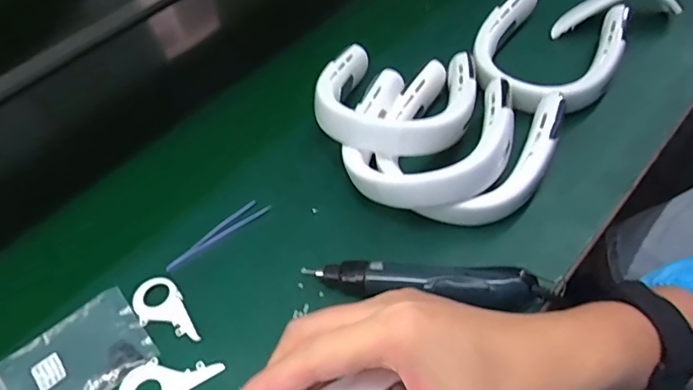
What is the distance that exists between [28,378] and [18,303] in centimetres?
9.3

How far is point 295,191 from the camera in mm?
601

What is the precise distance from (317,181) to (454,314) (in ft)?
1.257

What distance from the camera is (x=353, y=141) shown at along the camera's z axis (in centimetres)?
58.0

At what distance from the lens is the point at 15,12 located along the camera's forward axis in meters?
1.370

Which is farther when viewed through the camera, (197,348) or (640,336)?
(197,348)

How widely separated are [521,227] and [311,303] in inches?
9.84

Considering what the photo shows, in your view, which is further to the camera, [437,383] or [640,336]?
[640,336]

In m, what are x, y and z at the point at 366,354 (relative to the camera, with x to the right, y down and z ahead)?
(0.009, 0.067, 0.213)

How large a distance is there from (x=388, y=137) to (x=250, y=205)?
18.1 centimetres

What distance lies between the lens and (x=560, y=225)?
55.8 centimetres

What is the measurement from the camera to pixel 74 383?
0.505m

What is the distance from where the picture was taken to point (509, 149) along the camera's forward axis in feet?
1.823

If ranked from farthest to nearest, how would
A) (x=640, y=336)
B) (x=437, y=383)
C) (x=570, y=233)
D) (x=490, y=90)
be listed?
1. (x=490, y=90)
2. (x=570, y=233)
3. (x=640, y=336)
4. (x=437, y=383)

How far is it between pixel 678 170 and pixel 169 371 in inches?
41.77

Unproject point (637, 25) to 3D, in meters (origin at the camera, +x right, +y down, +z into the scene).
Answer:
(0.484, -0.283, 0.827)

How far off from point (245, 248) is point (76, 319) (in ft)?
0.606

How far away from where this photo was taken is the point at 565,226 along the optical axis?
0.556 metres

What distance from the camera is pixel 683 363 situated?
24.5 cm

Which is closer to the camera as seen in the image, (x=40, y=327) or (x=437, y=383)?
(x=437, y=383)

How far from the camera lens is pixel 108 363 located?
51.1cm

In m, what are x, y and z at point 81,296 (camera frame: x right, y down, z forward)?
(-0.288, 0.111, 0.570)

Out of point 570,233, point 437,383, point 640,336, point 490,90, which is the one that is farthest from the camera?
point 490,90
